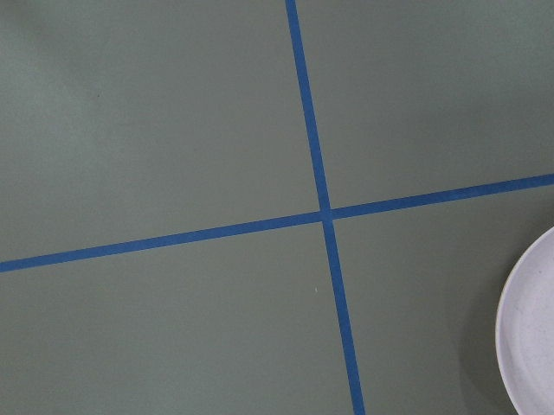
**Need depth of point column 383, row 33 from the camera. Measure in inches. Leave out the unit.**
15.2

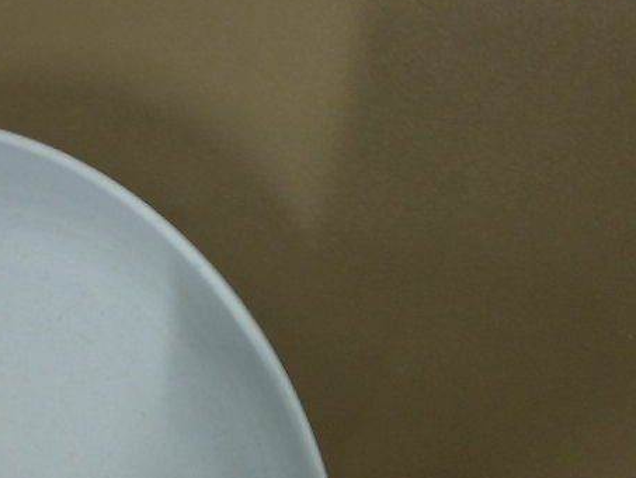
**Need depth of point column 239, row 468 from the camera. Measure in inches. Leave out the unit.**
6.8

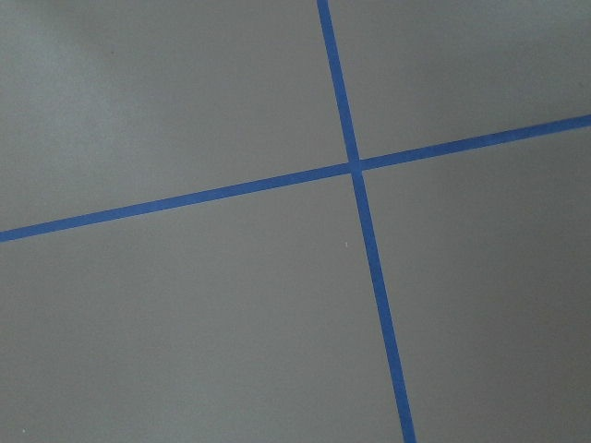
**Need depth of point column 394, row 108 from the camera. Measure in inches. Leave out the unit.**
15.0

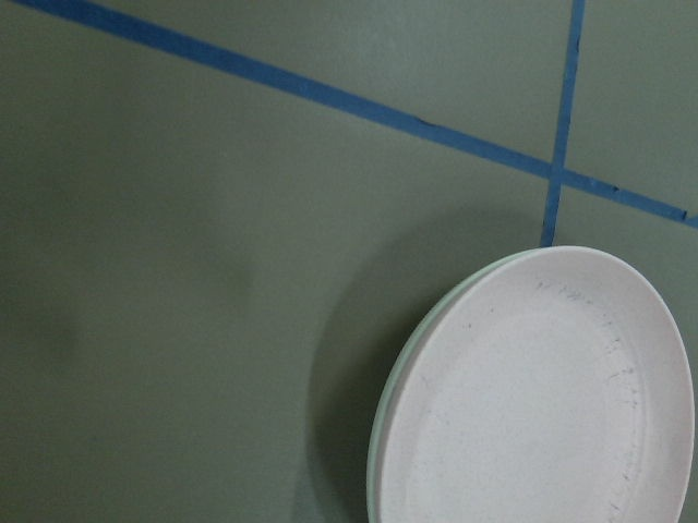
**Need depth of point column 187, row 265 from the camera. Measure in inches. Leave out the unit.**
8.9

